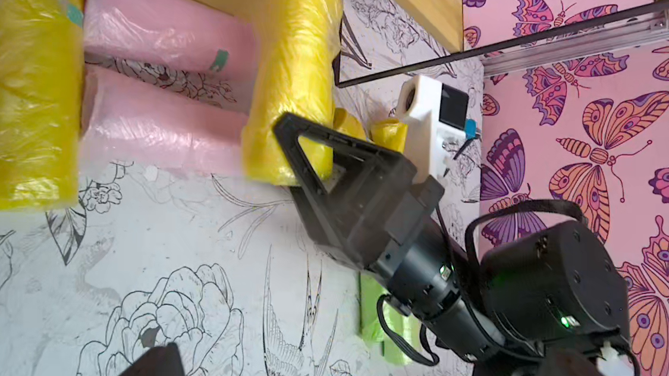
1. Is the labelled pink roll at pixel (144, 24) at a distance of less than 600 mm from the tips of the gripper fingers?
yes
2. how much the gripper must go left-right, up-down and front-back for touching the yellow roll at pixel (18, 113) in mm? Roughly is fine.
184 mm to the left, then 6 mm up, then 134 mm forward
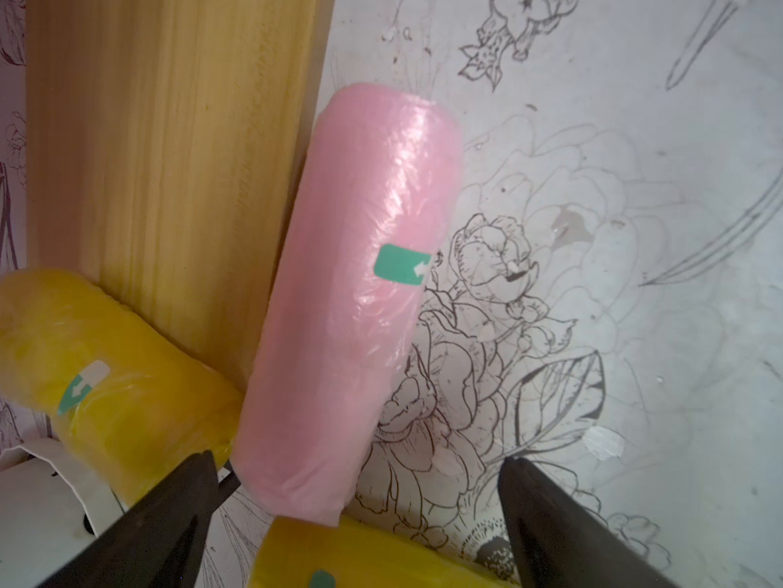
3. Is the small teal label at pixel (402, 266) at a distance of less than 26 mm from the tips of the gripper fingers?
no
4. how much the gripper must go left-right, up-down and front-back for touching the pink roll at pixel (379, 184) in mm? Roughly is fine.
6 mm to the right, then 70 mm up, then 35 mm forward
